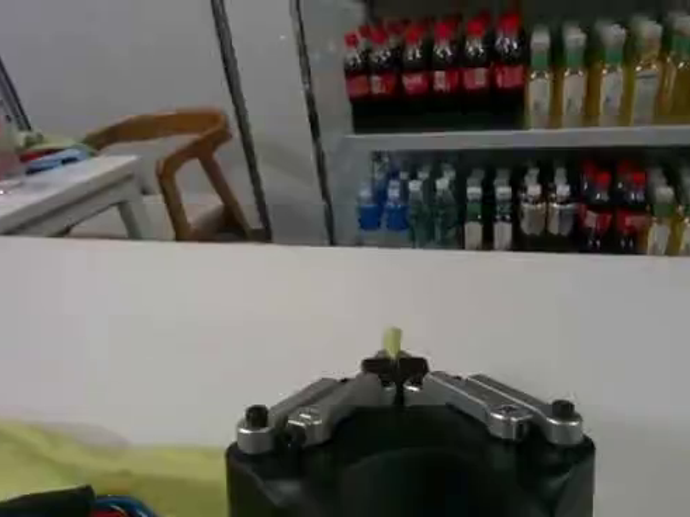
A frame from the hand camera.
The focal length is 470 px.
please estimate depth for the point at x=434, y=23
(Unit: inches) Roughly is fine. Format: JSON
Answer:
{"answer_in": 45}
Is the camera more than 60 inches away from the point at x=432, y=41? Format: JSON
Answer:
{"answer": false}
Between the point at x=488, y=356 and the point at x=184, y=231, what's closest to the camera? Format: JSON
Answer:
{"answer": "point at x=488, y=356"}
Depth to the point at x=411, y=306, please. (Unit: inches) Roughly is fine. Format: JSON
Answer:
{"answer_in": 15}
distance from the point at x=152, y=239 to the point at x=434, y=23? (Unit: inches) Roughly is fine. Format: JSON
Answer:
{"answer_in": 34}
